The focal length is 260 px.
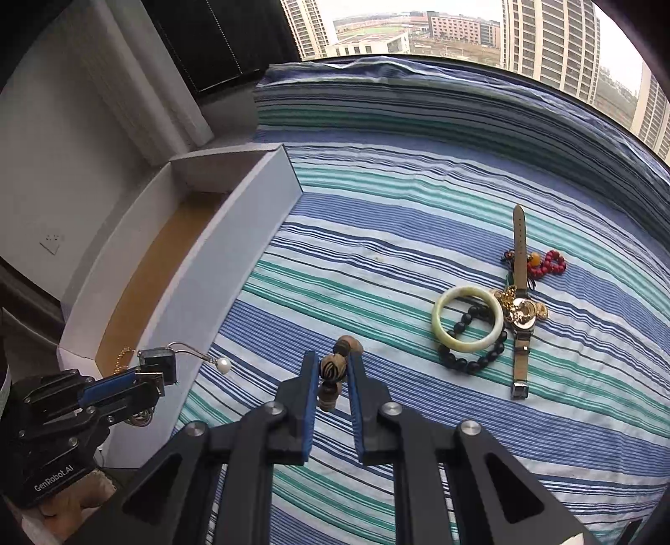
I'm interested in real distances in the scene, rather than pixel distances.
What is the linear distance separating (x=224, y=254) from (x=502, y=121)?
49.3 centimetres

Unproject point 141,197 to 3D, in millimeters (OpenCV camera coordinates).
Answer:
(-380, -184, 384)

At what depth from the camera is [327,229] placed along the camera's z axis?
13.53 inches

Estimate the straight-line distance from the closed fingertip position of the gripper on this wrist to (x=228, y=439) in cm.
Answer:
7.6

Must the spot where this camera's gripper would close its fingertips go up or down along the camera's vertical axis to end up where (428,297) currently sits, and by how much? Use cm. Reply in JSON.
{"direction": "up", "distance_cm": 2.8}

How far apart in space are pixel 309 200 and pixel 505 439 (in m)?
0.41

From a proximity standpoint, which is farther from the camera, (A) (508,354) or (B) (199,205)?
(B) (199,205)

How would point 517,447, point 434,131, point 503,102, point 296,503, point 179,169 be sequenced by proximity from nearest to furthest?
1. point 517,447
2. point 296,503
3. point 503,102
4. point 434,131
5. point 179,169

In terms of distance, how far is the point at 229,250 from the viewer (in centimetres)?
29.1

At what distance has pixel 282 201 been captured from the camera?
352mm

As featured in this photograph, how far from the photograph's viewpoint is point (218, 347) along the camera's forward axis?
0.976 ft

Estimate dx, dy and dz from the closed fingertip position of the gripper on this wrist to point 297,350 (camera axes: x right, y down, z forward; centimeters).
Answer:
(-3.9, 3.0, 14.6)

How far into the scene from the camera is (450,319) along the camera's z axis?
0.822 ft

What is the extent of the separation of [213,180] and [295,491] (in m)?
0.51

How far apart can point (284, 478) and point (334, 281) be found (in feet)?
0.75

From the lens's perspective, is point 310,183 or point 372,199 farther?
point 310,183

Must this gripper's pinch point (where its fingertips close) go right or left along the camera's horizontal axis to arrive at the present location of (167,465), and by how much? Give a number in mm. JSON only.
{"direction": "left", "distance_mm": 44}

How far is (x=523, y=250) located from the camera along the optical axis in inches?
9.21

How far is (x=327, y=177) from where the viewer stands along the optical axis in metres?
0.40

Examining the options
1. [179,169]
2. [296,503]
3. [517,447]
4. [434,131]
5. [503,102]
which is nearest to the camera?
[517,447]

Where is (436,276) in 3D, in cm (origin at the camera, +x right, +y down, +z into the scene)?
(11.8, -1.4, 27.5)

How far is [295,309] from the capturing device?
298 mm

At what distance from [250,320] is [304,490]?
0.21 m

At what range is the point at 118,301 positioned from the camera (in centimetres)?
39.7

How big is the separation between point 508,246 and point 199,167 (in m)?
0.52

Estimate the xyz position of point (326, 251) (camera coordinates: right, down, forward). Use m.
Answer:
(-0.007, -0.048, 0.327)

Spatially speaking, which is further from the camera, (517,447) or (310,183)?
(310,183)
